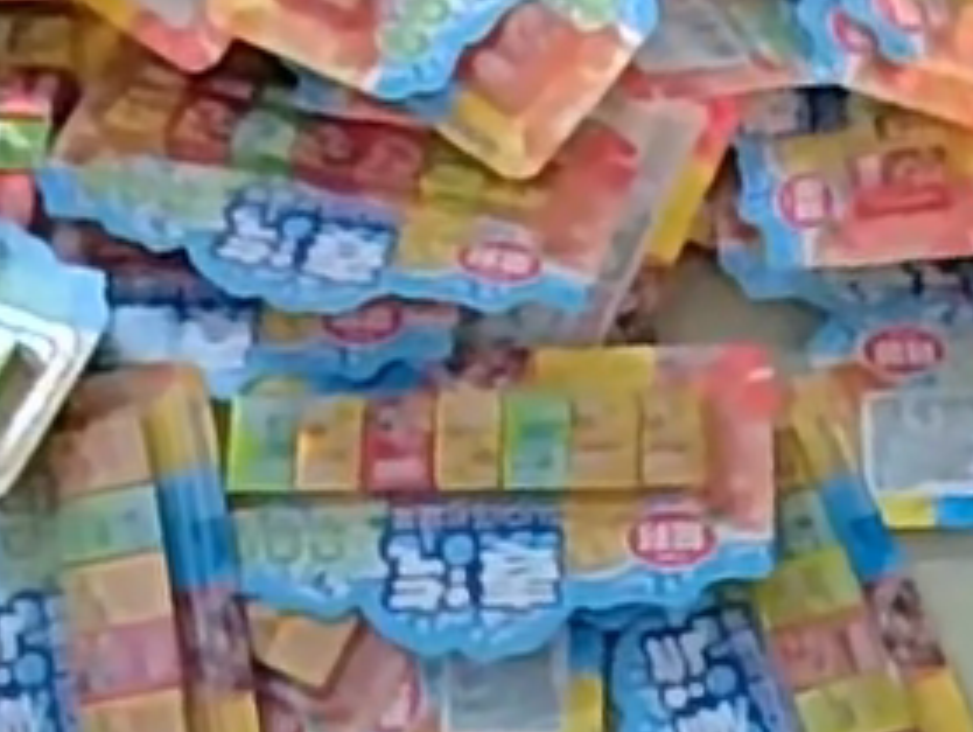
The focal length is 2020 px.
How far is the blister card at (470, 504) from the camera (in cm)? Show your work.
Opposite edges: (233, 536), (778, 466)
True size ≈ 13.5 cm
Apparent size = √((778 - 233)² + (536 - 466)²) = 549 px
Depth = focal length · true size / apparent size = 2020 · 13.5 / 549 = 49.7 cm
